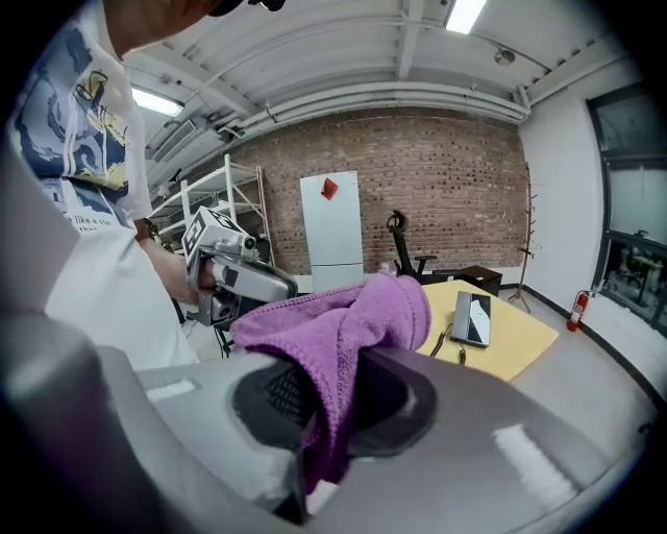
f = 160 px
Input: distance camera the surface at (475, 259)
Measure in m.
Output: 1.68
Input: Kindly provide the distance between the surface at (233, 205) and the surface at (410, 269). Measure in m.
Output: 1.79
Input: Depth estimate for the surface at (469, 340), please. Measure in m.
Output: 0.33
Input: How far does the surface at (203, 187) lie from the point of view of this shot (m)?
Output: 1.62
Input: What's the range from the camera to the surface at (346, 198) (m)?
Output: 1.26
